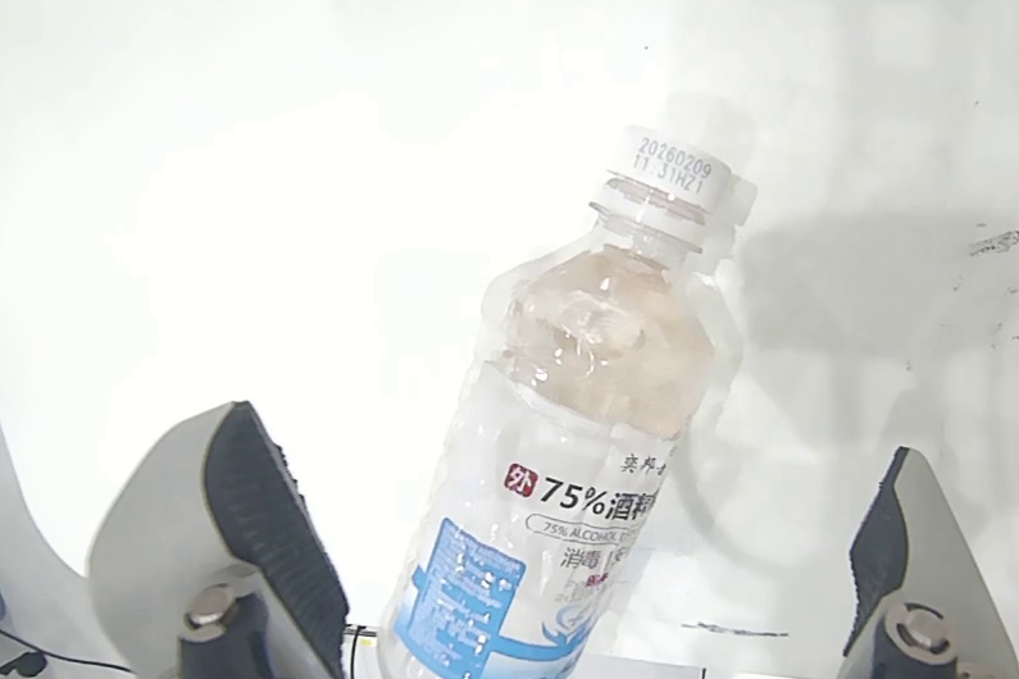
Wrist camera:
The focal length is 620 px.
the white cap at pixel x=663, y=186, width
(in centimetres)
It measures about 2 cm.

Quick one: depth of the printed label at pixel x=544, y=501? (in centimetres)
It's about 15 cm away.

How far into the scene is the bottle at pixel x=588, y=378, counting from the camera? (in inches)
Its depth is about 6 in.

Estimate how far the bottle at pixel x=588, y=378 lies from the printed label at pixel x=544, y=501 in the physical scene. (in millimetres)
It's about 32 mm.

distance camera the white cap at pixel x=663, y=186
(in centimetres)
About 14 cm from the camera.

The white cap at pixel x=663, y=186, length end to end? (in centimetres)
Roughly 3 cm.

